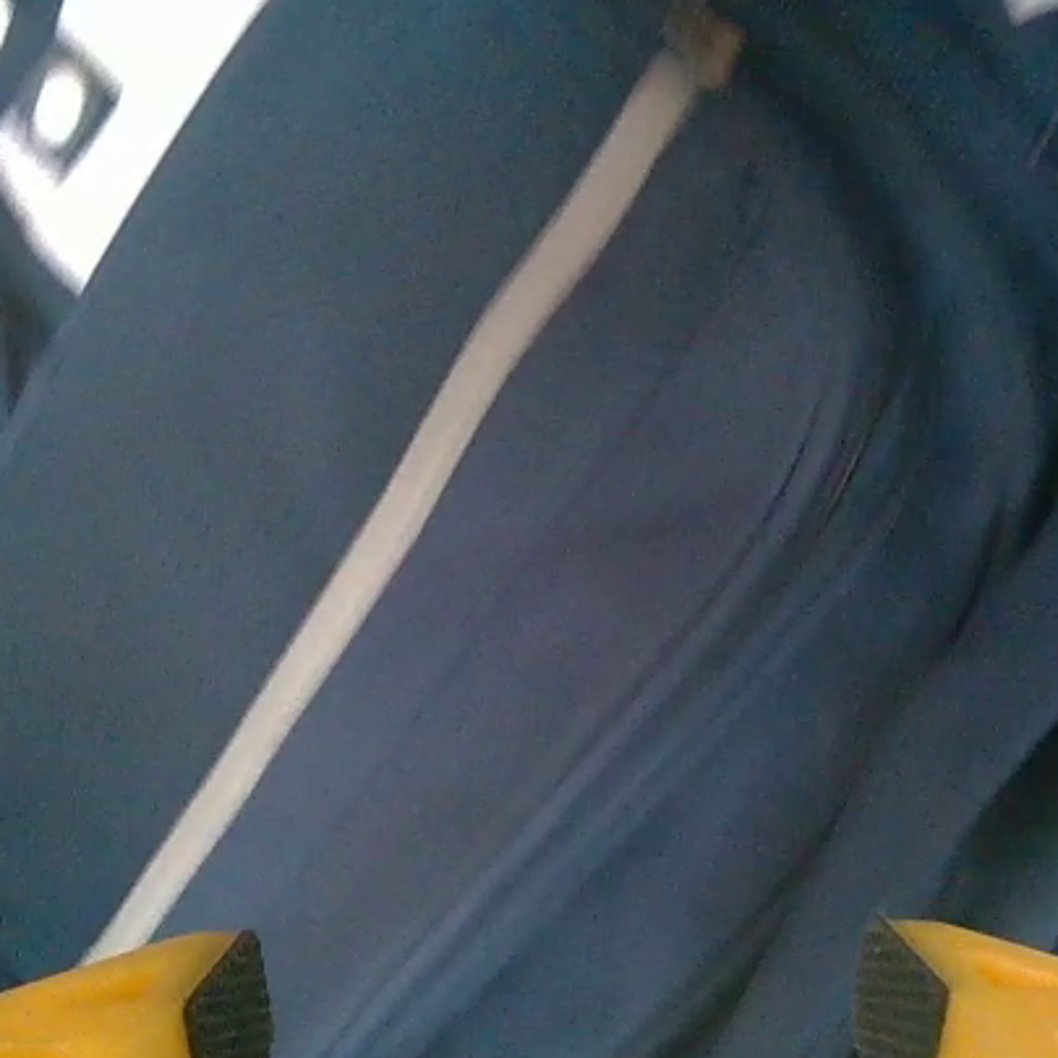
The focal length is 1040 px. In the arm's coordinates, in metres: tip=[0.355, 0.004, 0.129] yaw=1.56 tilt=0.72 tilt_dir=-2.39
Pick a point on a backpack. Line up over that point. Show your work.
Backpack: pixel (675, 421)
Where the gripper would land: (866, 806)
Offset right in the image ≈ -0.032 m
Offset up in the image ≈ 0.073 m
Image right, in the arm's axes = (cos(yaw), sin(yaw)) = (cos(1.56), sin(1.56)) = (0.011, 1.000)
Image up, in the arm's axes = (-sin(yaw), cos(yaw)) = (-1.000, 0.011)
Move = offset right × image right + offset up × image up = -0.032 × (0.011, 1.000) + 0.073 × (-1.000, 0.011) = (-0.073, -0.031) m
Goal = tip + move = (0.355, 0.004) + (-0.073, -0.031) = (0.282, -0.027) m
Distance to move = √((-0.073)² + (-0.031)²) = 0.079 m
Lined up already (within 0.02 m)? 0.079 ≥ 0.02, so no
